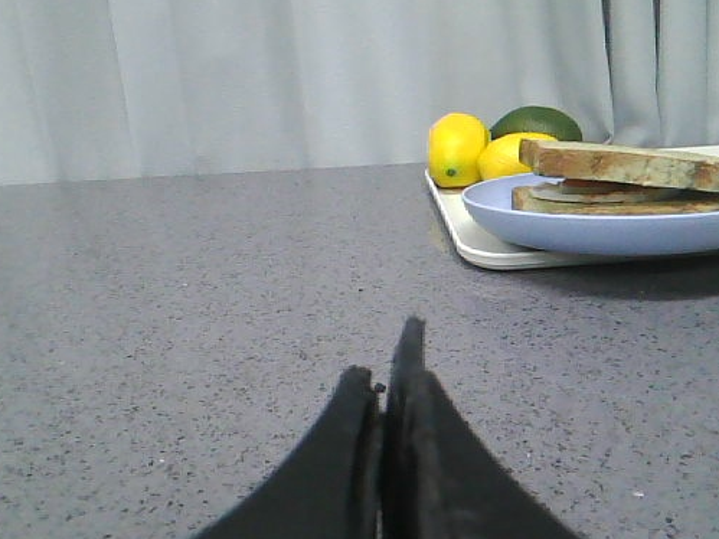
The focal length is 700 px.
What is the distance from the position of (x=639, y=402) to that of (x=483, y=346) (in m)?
0.089

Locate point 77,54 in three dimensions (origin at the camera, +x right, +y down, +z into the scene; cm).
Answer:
(-28.3, -21.7, 72.9)

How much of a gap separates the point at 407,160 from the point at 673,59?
30.9 centimetres

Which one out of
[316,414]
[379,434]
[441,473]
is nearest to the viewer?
[441,473]

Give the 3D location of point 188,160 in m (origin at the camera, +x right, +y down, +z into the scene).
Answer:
(-0.186, -0.119, 0.781)

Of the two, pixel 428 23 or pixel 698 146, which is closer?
pixel 428 23

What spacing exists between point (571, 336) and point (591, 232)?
6.4cm

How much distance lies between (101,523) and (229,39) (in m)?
0.564

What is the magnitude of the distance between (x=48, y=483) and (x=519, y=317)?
0.841 feet

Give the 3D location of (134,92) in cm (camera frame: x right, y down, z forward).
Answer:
(-23.2, -18.3, 74.7)

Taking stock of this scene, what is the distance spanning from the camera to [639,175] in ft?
1.444

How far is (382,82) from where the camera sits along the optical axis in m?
0.756

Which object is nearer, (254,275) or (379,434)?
(379,434)

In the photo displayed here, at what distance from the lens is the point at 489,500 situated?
78 mm

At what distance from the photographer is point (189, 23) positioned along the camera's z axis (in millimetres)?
722

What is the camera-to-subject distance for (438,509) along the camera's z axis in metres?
0.076

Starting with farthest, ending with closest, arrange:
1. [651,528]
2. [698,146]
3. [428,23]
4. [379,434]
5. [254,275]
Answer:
[698,146]
[428,23]
[254,275]
[651,528]
[379,434]

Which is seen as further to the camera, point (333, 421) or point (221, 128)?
point (221, 128)

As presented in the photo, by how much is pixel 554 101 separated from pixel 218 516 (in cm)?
62.4

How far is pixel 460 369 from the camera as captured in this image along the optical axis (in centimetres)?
36.3

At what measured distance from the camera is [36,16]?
0.715 metres

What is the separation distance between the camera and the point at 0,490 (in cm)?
29.9

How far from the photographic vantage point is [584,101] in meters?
0.763
